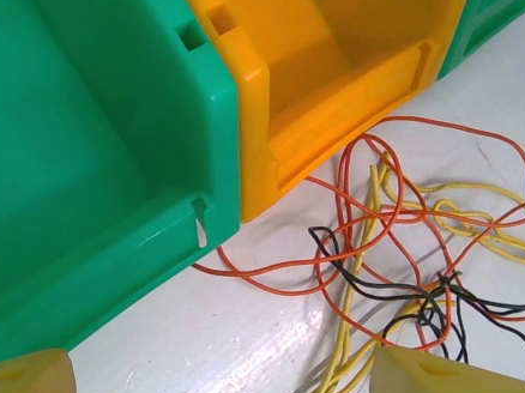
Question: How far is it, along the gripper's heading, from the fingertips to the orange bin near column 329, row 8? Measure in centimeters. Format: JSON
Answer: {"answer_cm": 17.2}

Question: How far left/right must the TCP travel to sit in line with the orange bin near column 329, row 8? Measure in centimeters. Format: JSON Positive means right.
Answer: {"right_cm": 5.2}

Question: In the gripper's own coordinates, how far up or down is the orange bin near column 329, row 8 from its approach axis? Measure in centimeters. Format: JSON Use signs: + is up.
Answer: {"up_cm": 5.6}

